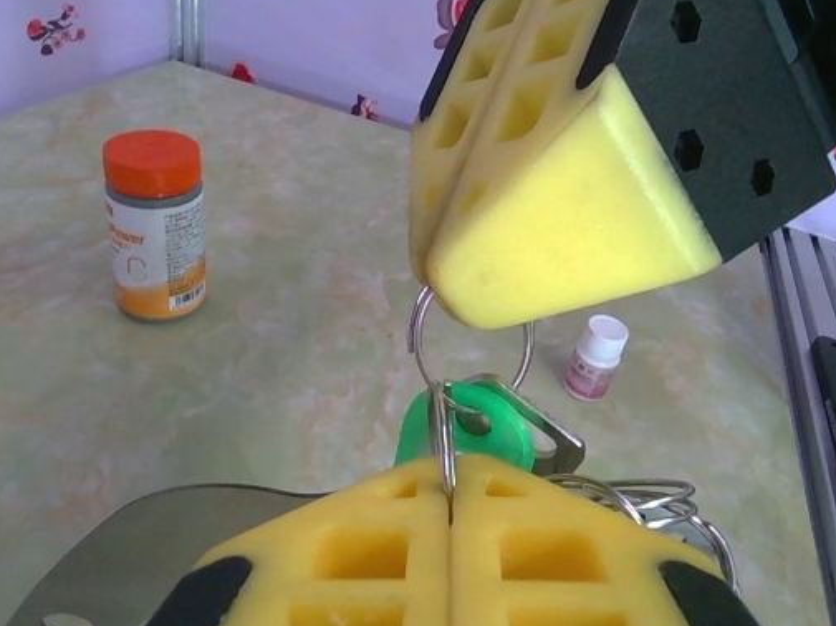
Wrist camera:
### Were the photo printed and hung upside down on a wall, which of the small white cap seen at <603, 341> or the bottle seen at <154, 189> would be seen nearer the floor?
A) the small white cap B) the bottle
B

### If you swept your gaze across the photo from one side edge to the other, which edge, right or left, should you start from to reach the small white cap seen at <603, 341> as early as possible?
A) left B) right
B

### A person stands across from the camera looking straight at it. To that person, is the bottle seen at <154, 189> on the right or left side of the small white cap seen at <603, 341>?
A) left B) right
B

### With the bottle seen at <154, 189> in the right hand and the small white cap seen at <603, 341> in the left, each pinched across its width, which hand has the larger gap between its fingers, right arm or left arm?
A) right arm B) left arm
A

